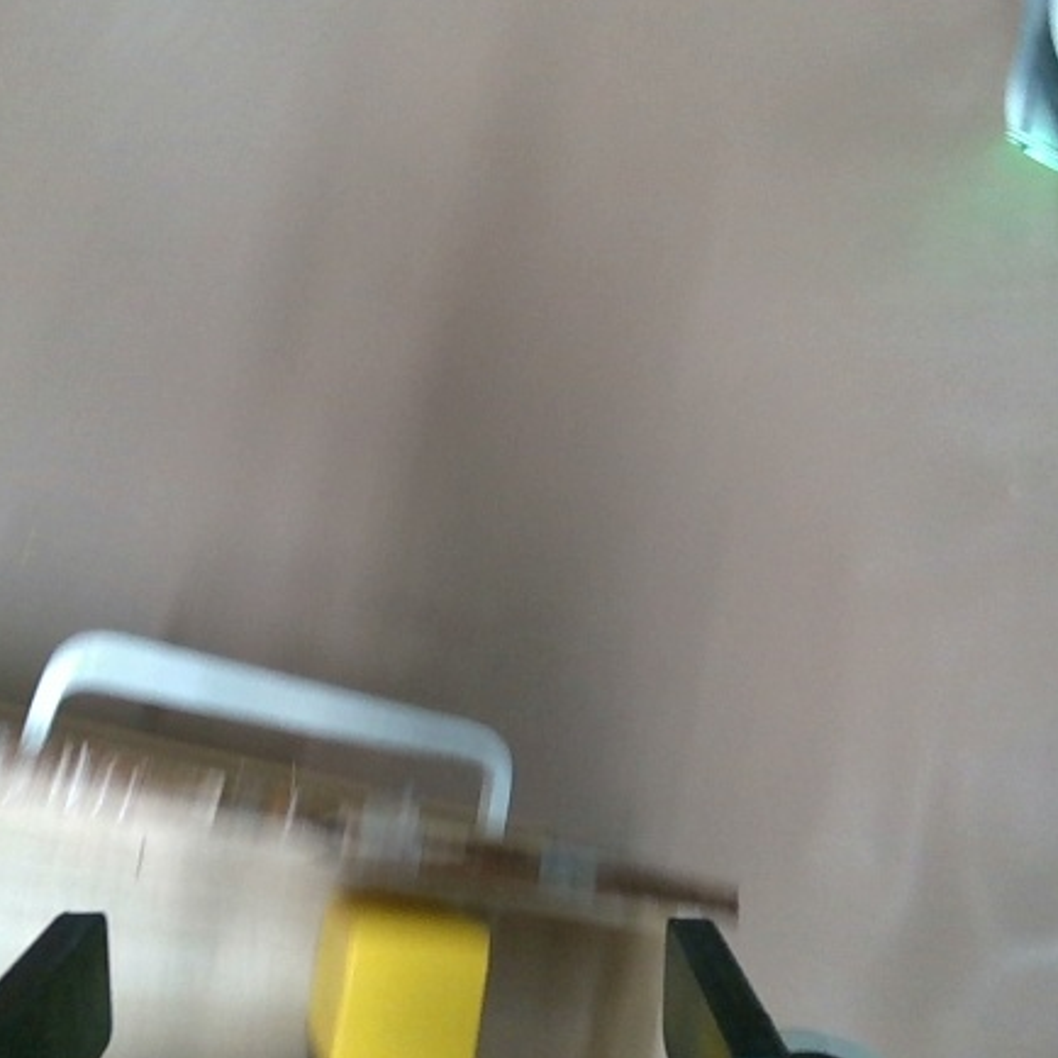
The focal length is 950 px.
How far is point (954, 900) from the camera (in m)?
0.591
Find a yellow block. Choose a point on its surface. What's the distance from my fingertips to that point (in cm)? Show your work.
Where the fingertips would meet: pixel (389, 940), depth ≈ 16.4 cm
Yellow block: pixel (396, 1003), depth ≈ 35.9 cm
Forward = object depth - fingertip depth = 35.9 - 16.4 = 19.5 cm
Right of the fingertips ≈ -1.0 cm
Down from the fingertips ≈ 9.8 cm
Total distance = √(forward² + right² + down²) = √(19.5² + (-1.0)² + 9.8²) = 21.8 cm
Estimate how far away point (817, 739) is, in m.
0.569
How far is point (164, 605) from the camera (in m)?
0.464
